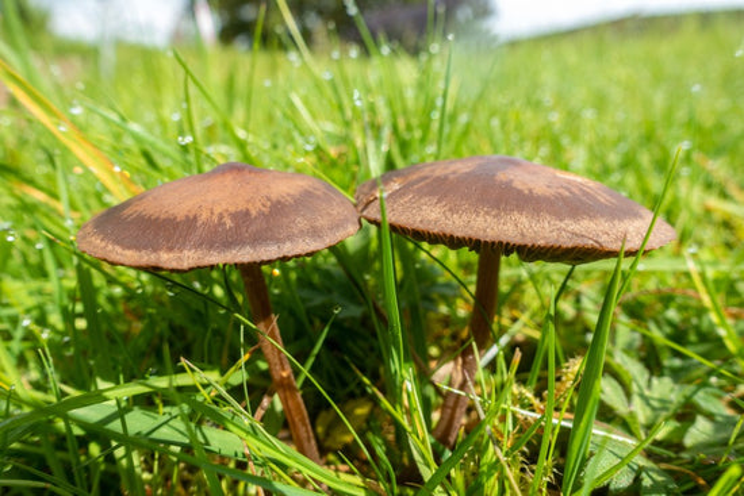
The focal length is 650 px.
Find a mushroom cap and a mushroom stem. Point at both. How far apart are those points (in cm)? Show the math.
Mushroom cap: at (510, 210), depth ≈ 7.6 cm
Mushroom stem: at (279, 361), depth ≈ 8.7 cm
Offset across the image ≈ 3.5 cm
Depth offset = 8.7 − 7.6 = 1.1 cm
Total distance = √(offset across the image² + depth offset²) = √(3.5² + 1.1²) = 3.7 cm
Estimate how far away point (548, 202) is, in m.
0.078
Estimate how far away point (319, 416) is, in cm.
10.1
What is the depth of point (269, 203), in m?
0.078
